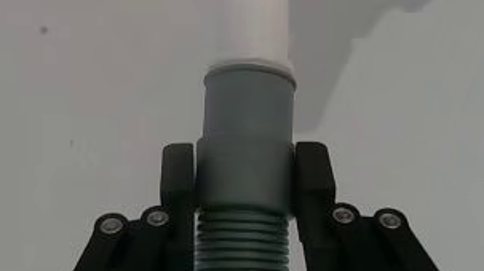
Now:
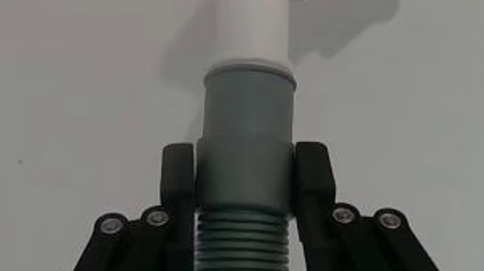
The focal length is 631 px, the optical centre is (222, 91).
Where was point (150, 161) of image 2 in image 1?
hidden
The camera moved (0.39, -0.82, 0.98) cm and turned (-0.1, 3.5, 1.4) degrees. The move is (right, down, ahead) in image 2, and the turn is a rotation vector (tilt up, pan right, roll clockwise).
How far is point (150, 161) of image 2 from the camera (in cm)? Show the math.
In image 1: hidden, so can't triangulate
Depth by eye ≈ 30.6 cm
